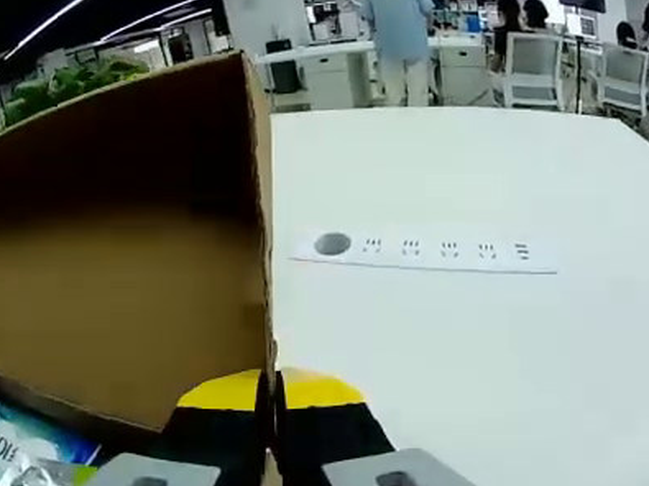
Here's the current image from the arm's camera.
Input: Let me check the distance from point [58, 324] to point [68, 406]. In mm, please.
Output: I get 60 mm.
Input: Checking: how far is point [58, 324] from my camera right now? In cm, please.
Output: I'd say 16.6 cm.
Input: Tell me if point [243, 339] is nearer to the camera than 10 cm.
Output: No.
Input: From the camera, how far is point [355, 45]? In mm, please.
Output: Maybe 2807 mm.
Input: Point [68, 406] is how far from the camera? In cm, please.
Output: I'd say 13.2 cm.
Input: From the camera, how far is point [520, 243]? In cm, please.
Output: It's 34.2 cm away.
